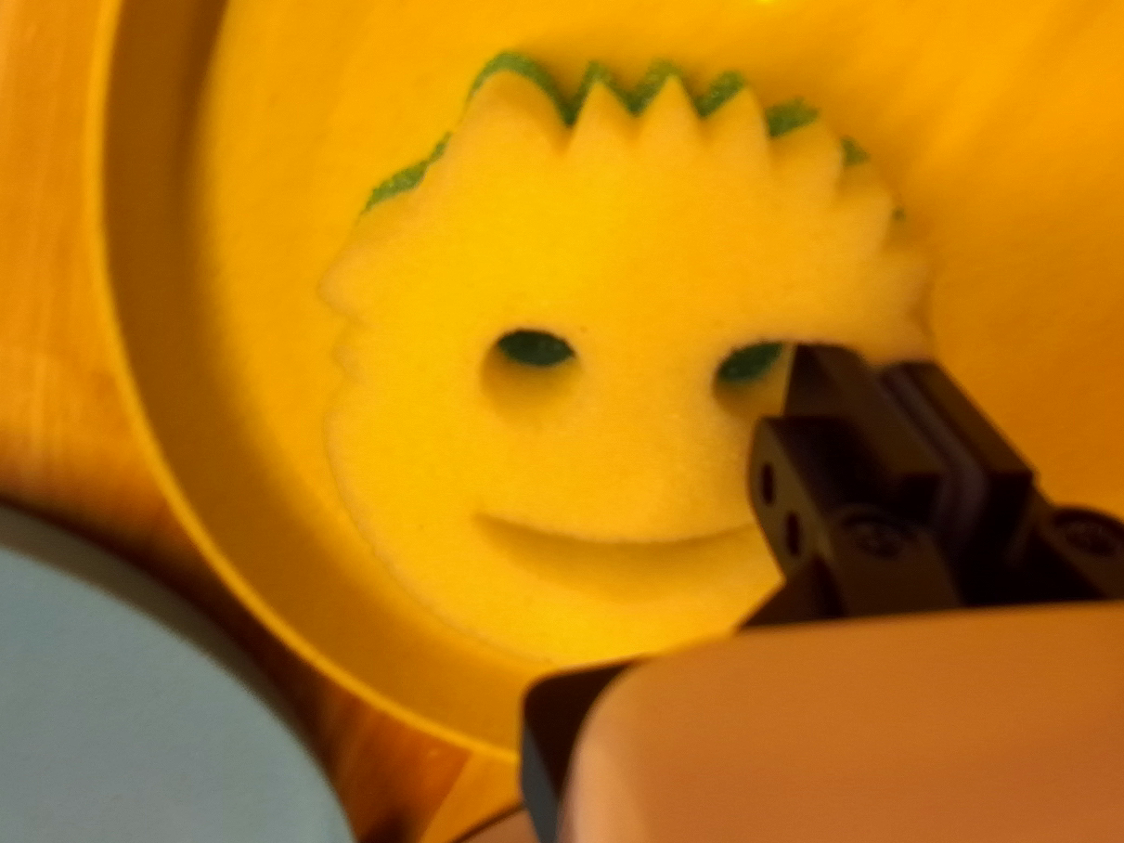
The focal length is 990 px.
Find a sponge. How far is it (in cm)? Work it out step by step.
Position in the image: (625, 248)
Endpoints: (427, 606), (764, 103)
Size in the image = √((764 − 427)² + (606 − 103)²) = 605 px
Physical size ≈ 9.6 cm
Distance = focal length × physical size / size in the image = 990 × 9.6 / 605 = 15.7 cm
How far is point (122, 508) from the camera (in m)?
0.214
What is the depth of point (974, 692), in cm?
7.2
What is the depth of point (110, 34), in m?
0.139
